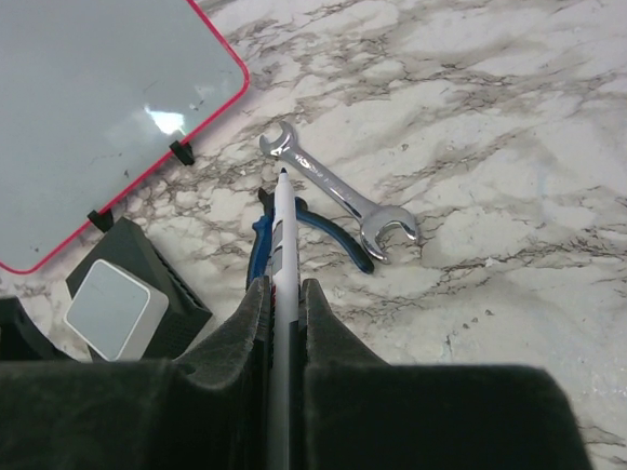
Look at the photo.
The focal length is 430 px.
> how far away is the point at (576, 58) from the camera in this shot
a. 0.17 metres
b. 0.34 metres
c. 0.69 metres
b.
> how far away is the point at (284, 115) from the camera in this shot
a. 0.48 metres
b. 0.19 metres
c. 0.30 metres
a.
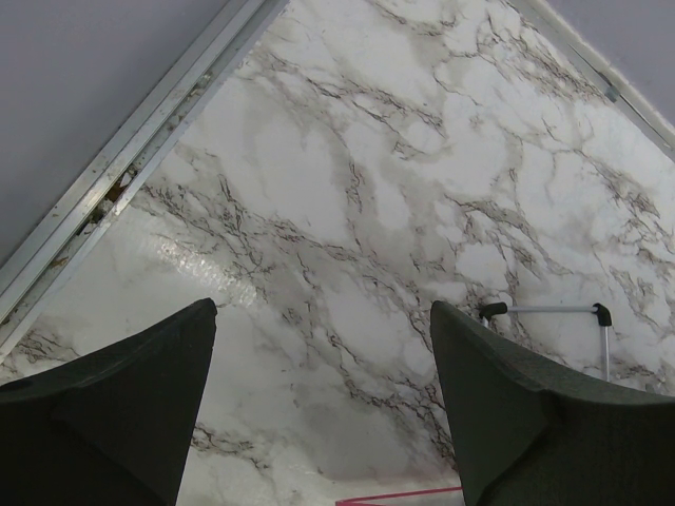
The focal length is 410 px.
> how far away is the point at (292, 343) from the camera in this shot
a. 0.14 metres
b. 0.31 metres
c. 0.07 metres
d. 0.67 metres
b.
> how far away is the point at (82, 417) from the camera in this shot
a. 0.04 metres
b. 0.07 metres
b.
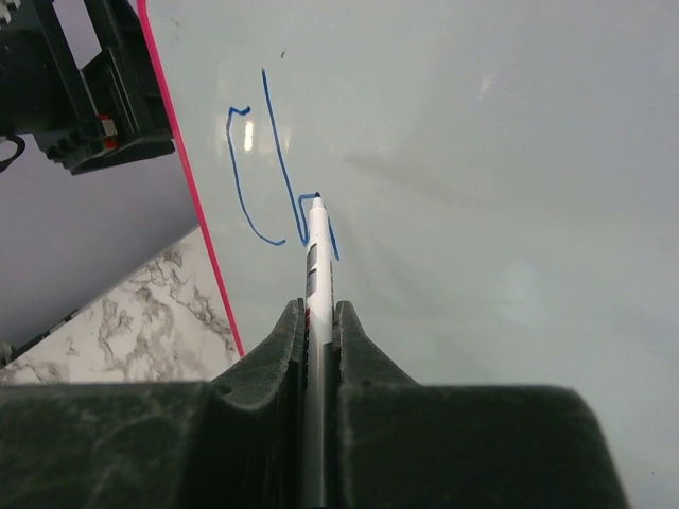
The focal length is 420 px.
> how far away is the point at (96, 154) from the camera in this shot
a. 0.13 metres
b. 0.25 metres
b.
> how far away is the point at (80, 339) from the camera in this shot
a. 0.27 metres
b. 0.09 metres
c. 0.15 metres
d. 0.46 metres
d.
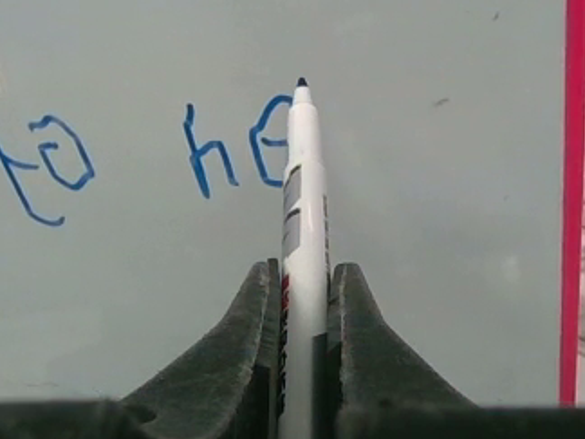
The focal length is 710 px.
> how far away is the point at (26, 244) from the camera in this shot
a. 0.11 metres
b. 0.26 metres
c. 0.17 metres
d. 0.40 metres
b.
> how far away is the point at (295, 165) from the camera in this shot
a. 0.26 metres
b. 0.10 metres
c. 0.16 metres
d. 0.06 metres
c.
